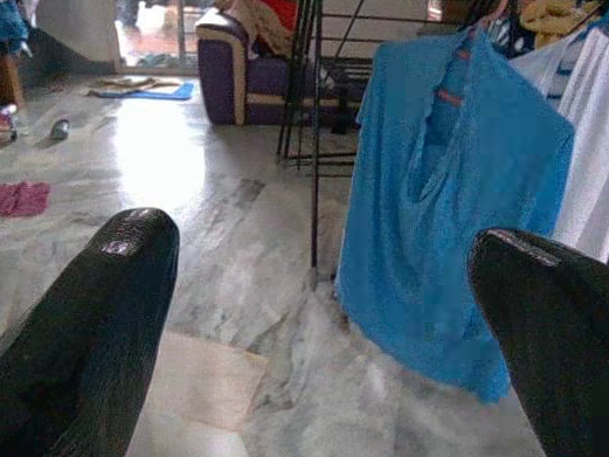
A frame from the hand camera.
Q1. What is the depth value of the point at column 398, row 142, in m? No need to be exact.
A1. 0.89m

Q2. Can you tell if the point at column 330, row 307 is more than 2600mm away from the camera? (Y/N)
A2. N

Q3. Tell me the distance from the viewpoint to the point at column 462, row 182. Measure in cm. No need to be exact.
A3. 81cm

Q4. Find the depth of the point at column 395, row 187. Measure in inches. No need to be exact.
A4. 36in

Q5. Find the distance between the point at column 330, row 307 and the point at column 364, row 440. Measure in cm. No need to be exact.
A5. 38cm

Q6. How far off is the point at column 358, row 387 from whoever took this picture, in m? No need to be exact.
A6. 1.07m

